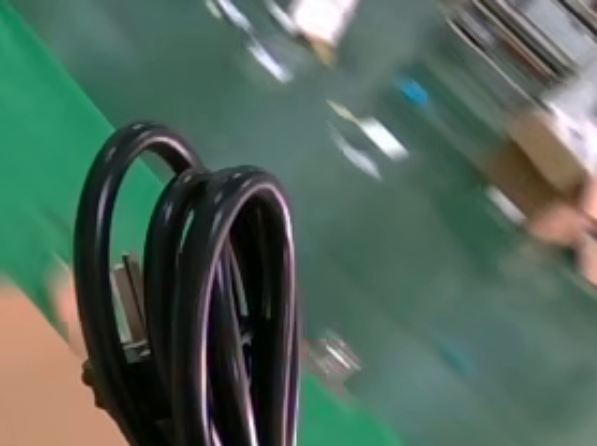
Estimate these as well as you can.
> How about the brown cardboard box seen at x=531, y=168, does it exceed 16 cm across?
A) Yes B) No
A)
